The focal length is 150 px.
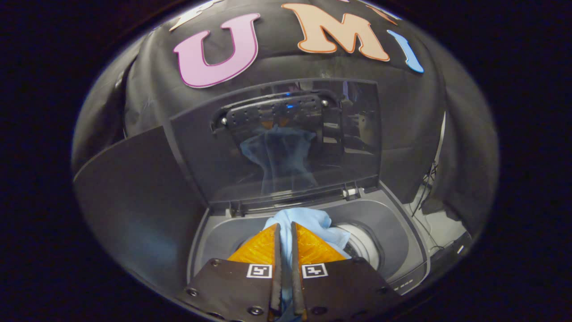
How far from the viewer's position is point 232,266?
6.1 centimetres

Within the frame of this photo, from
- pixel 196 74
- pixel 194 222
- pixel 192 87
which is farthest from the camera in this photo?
pixel 192 87

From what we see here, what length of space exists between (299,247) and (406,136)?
0.575m

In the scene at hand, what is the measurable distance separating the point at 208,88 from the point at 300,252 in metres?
0.445

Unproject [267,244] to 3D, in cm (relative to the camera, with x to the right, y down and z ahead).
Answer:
(-1.7, 7.0, 10.0)

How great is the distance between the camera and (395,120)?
379 millimetres

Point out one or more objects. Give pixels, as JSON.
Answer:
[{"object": "grey top-loading washing machine", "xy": [393, 224]}, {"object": "light blue cloth garment", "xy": [313, 222]}]

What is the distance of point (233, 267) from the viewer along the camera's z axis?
0.060m

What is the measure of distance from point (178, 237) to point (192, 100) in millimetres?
401

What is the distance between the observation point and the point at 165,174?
170 millimetres

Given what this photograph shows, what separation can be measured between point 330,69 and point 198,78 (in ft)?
1.183

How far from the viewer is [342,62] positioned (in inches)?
10.75

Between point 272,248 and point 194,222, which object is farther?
point 194,222

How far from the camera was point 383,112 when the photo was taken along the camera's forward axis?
0.364m

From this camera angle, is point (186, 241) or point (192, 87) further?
point (192, 87)

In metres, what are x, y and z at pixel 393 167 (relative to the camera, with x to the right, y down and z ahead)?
(0.423, 0.004, 0.483)

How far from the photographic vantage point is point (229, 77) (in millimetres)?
283

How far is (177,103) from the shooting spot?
30.9cm
